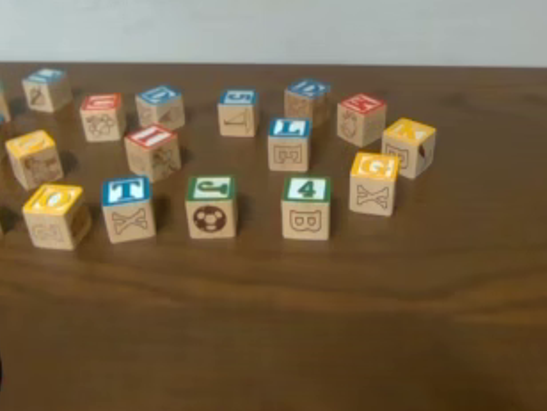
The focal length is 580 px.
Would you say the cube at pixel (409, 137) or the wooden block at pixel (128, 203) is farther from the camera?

The cube

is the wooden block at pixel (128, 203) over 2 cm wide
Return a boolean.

True

